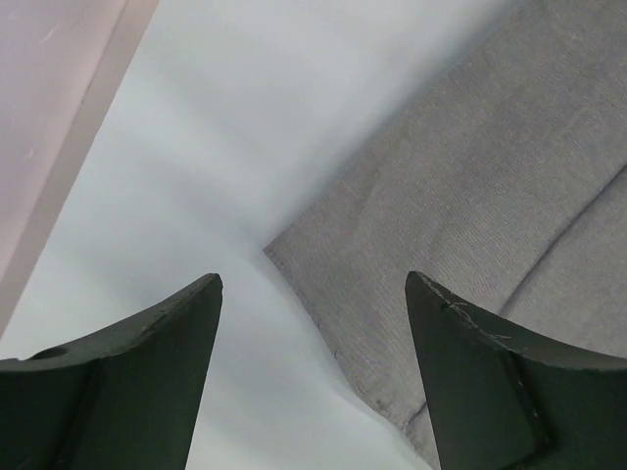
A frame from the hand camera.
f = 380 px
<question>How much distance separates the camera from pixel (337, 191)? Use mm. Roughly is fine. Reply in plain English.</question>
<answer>The estimated depth of pixel (337, 191) from the camera is 210mm.</answer>
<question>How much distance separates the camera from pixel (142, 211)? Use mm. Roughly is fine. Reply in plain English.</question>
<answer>From the look of it, pixel (142, 211) is 240mm from the camera.</answer>
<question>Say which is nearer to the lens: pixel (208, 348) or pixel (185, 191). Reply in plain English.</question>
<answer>When pixel (208, 348) and pixel (185, 191) are compared by distance to the camera, the closer is pixel (208, 348).</answer>
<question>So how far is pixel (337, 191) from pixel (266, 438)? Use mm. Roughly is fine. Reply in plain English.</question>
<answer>The actual distance between pixel (337, 191) and pixel (266, 438) is close to 160mm.</answer>
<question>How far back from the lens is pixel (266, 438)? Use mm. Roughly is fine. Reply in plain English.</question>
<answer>The distance between the lens and pixel (266, 438) is 237mm.</answer>
